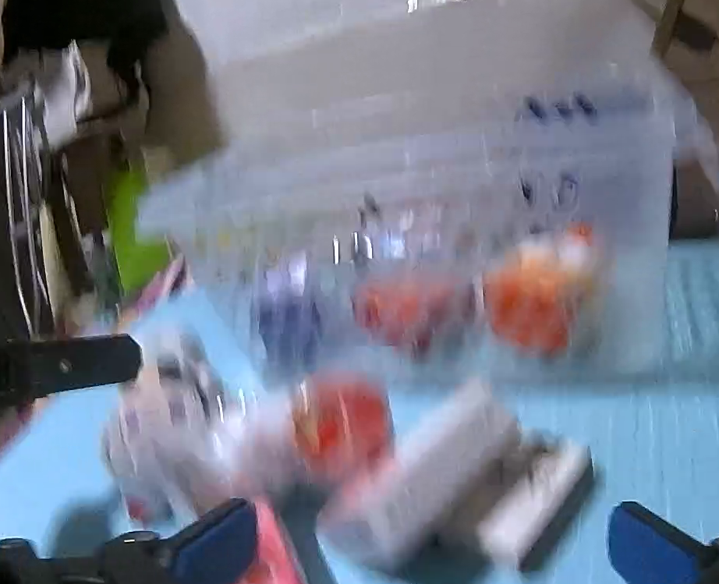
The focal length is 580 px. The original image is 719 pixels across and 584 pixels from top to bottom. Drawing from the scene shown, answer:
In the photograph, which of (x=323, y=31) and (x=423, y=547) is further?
(x=323, y=31)

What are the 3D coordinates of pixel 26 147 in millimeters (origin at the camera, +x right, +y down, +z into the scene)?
(-1010, -459, 1510)

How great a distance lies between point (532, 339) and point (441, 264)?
0.055 metres

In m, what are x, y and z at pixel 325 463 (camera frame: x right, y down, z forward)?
(-0.014, 0.065, 0.214)

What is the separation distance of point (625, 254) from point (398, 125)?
8.74 inches

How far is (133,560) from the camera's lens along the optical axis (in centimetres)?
8.0

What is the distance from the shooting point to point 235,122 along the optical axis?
4.124 feet

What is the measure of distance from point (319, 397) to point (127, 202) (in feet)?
3.711

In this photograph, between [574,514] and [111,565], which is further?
[574,514]

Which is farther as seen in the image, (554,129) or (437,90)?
(437,90)

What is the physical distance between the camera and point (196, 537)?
9.8 centimetres

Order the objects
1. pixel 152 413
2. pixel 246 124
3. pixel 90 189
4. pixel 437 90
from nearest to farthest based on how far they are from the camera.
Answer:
pixel 152 413 → pixel 437 90 → pixel 246 124 → pixel 90 189

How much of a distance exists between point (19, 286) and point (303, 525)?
1.718 meters

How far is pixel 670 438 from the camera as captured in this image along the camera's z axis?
21.1cm

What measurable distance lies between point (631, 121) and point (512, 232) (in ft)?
0.223

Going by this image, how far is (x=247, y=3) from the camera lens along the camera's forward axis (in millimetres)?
1111

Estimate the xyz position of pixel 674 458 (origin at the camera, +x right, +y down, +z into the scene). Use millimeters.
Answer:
(126, 65, 202)

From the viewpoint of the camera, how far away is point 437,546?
200 millimetres

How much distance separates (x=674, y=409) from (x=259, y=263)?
21.0 centimetres

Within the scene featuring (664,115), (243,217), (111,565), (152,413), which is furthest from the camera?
(243,217)

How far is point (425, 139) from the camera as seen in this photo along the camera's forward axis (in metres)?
0.217

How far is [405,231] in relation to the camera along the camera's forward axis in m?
0.248

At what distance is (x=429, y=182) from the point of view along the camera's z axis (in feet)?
0.741
